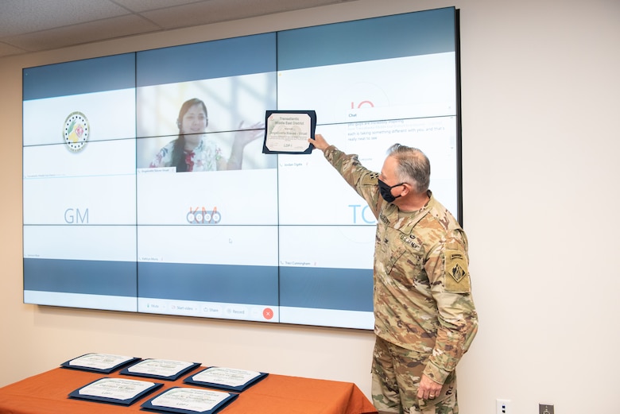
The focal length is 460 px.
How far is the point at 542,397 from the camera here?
2.48m

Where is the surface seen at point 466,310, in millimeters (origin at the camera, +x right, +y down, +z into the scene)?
(623, 410, 1809)

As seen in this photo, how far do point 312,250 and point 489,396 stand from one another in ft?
4.26

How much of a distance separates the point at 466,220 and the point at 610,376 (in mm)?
1070

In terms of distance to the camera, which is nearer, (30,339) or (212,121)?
(212,121)

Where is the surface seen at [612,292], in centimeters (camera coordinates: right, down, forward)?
(156, 44, 236)

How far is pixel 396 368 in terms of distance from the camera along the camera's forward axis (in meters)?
2.03

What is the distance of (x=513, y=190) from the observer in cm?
251

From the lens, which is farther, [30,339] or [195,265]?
[30,339]

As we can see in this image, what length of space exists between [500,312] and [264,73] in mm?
2021

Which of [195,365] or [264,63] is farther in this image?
[264,63]

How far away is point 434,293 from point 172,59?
2.38 m

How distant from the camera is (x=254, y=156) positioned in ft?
9.70

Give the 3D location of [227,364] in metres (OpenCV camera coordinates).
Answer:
(-0.56, 1.07, 3.09)

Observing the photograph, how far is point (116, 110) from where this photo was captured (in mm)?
3311

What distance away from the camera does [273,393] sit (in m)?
1.75

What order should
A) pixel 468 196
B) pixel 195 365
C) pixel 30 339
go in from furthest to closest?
pixel 30 339
pixel 468 196
pixel 195 365

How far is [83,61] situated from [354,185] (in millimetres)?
2390

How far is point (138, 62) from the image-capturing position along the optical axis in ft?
10.6

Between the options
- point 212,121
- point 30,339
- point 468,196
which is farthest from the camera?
point 30,339

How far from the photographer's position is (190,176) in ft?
10.2

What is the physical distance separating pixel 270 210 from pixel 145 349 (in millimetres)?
1423

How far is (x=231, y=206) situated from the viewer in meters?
3.01
